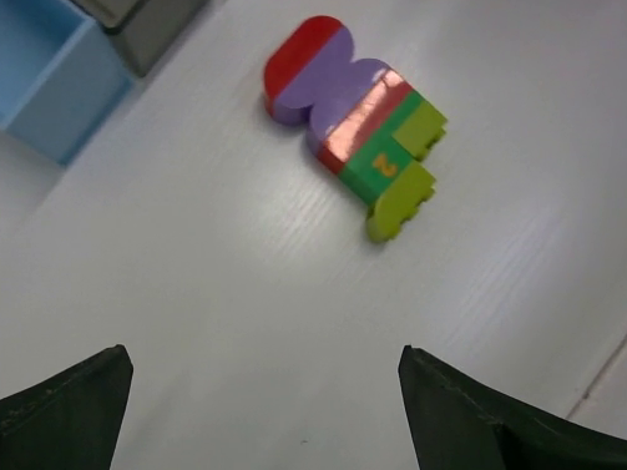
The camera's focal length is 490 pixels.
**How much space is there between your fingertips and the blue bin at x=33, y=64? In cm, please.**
28.4 centimetres from the fingertips.

